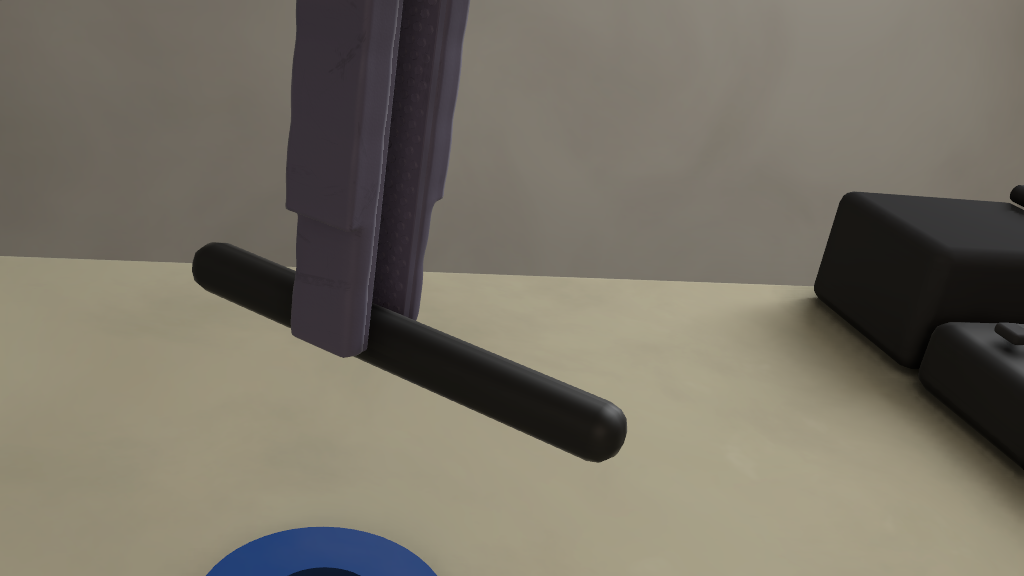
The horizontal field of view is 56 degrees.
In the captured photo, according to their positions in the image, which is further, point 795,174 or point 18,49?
point 795,174

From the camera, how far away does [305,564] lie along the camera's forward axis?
39.5cm

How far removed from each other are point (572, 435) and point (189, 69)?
160.6 cm

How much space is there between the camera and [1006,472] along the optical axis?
24.05 inches

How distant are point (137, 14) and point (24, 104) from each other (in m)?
0.252

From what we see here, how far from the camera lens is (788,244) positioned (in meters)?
2.204

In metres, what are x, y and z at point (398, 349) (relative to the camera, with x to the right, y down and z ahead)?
(-0.036, 0.019, 0.302)

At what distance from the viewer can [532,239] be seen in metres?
2.029

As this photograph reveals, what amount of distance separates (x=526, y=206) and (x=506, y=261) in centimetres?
12.8

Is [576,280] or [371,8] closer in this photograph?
[371,8]

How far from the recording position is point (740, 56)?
1.972m

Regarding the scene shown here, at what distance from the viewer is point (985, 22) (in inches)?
82.14

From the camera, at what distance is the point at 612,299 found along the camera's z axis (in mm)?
766

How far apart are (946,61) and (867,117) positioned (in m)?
0.208

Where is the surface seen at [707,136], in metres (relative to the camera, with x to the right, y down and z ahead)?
(0.413, -0.320, 2.031)

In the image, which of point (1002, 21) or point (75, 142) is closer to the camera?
point (75, 142)

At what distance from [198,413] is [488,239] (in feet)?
4.874

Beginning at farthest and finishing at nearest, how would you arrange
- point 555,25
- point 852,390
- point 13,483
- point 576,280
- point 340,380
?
point 555,25
point 576,280
point 852,390
point 340,380
point 13,483

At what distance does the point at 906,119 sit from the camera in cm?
214.1

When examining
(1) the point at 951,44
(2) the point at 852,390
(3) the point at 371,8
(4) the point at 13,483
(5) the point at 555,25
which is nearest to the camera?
(3) the point at 371,8

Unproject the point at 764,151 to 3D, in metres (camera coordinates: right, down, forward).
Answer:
(0.547, -0.296, 2.082)

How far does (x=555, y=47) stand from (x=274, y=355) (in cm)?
137.9

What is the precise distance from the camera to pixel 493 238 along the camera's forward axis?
2.004 metres
